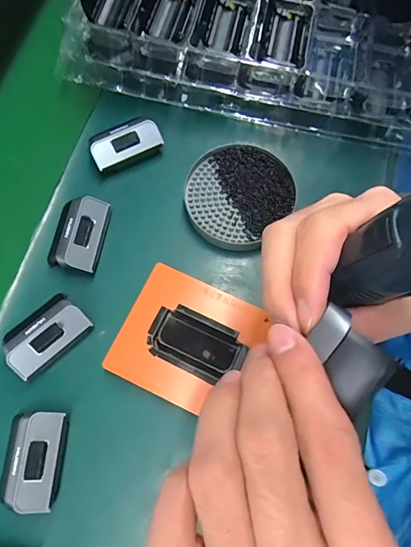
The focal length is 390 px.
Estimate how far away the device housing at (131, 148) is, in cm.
42.3
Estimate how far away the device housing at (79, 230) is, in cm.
38.6
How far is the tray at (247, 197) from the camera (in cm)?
40.8
